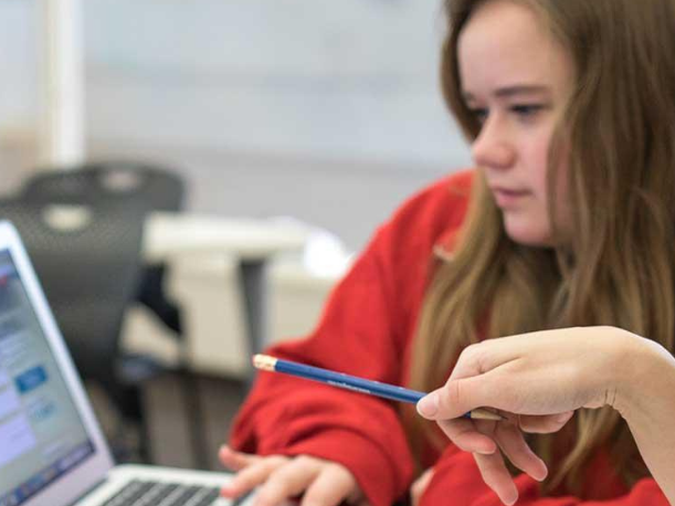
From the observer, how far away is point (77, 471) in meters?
1.20

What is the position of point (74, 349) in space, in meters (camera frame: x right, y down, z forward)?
(-0.50, 0.18, 2.37)

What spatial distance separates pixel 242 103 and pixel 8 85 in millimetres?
1201

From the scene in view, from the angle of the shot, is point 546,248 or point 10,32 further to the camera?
point 10,32

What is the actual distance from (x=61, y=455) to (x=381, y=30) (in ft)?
10.4

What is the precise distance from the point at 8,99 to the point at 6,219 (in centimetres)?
299

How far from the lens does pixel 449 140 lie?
406 centimetres

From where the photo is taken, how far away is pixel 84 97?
200 inches

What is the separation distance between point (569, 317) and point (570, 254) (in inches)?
3.7

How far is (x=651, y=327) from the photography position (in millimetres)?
1209

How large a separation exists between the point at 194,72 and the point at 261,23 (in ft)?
1.22

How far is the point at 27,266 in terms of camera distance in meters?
1.21

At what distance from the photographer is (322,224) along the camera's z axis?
14.7 ft

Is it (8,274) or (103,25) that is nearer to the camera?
(8,274)

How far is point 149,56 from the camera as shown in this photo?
16.0 feet

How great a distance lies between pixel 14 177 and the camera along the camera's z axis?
209 inches

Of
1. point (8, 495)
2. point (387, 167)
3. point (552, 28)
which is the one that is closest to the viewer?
point (8, 495)

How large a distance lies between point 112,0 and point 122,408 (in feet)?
9.14

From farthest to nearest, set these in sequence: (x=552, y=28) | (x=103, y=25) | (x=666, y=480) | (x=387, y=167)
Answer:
(x=103, y=25) > (x=387, y=167) > (x=552, y=28) > (x=666, y=480)

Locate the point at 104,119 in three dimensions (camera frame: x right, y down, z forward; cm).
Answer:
(-94, -53, 506)

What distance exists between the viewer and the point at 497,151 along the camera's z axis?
1.29 m

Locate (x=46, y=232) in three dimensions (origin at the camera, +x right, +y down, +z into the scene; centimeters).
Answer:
(-55, -4, 240)
